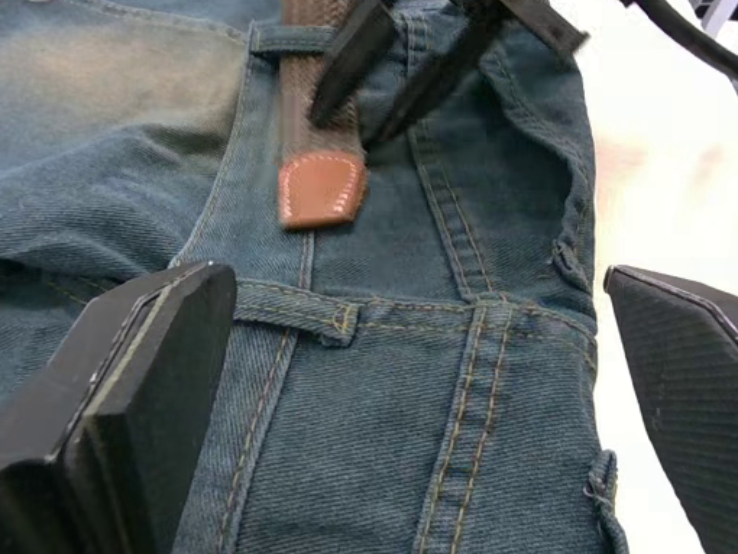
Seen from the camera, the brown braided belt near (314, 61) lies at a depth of 0.249 m.
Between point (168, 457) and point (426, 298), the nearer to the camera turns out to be point (168, 457).
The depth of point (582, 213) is 0.220 m.
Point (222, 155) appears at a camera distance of 0.235 m.
